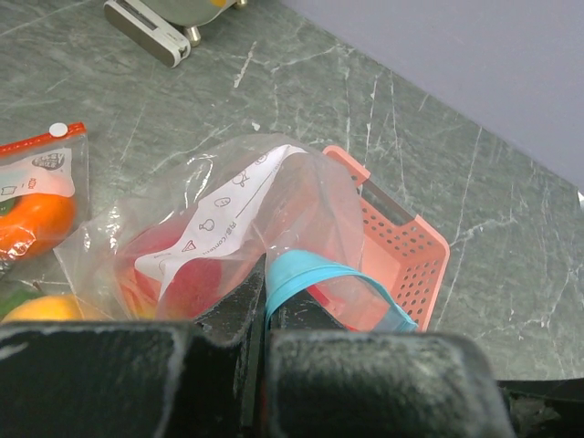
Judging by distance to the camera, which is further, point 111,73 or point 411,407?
point 111,73

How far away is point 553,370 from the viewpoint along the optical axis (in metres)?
0.591

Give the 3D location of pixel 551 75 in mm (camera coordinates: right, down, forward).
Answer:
(457, -256, 620)

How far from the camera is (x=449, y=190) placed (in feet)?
2.077

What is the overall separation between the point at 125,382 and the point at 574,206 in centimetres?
103.3

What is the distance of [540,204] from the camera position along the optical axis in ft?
2.472

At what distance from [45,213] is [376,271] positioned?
387 millimetres

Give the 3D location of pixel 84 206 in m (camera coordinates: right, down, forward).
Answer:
(-0.211, -0.015, 0.362)

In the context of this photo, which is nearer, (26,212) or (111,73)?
(26,212)

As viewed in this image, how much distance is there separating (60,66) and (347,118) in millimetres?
396

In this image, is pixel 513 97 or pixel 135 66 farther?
pixel 513 97

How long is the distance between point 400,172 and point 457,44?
248mm

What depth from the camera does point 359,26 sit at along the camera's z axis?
2.039ft

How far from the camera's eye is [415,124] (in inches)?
25.79

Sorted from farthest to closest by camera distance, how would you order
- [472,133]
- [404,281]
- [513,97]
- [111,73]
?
1. [472,133]
2. [513,97]
3. [404,281]
4. [111,73]

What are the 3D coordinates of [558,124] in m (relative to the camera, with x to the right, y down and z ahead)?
(0.536, -0.194, 0.707)

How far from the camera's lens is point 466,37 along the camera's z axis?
0.596 m

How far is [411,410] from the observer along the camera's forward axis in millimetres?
32

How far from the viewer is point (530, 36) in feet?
1.868

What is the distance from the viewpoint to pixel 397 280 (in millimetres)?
500

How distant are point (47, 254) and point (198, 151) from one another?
0.196 m

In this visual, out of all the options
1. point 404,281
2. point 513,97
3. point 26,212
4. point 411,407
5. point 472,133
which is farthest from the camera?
point 472,133

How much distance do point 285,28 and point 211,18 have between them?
0.649 ft
